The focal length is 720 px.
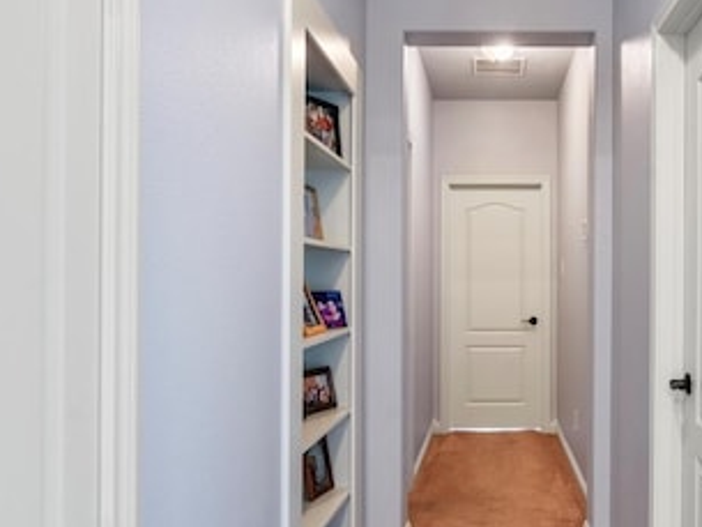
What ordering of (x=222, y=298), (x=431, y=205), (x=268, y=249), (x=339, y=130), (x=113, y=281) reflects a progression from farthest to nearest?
1. (x=431, y=205)
2. (x=339, y=130)
3. (x=268, y=249)
4. (x=222, y=298)
5. (x=113, y=281)

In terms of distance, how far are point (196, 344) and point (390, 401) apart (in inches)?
72.8

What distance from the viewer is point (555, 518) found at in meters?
3.59

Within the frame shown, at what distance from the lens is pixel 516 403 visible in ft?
19.3

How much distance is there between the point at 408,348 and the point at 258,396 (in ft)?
5.88

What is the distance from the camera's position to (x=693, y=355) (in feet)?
6.60

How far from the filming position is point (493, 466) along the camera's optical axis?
15.6ft

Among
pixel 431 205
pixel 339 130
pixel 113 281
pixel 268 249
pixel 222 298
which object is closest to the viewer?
pixel 113 281

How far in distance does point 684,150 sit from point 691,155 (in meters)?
0.05

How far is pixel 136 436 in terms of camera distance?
1.16m

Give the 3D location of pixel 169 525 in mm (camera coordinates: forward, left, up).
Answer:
(1334, 303, -457)

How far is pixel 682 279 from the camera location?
211 centimetres

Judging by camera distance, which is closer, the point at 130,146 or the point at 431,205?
the point at 130,146

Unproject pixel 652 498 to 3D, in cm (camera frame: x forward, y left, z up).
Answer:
(215, -96, -75)

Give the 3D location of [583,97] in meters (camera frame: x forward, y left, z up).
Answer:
(4.23, -1.41, 1.01)

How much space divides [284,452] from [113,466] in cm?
98

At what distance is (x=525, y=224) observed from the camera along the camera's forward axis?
5849 mm

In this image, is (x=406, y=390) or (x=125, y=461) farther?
(x=406, y=390)

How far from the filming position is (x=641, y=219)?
2.41m

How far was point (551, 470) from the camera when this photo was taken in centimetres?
456

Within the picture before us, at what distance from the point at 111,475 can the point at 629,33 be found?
243 centimetres

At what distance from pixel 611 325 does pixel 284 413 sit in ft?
5.29

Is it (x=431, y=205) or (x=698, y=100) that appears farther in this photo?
(x=431, y=205)
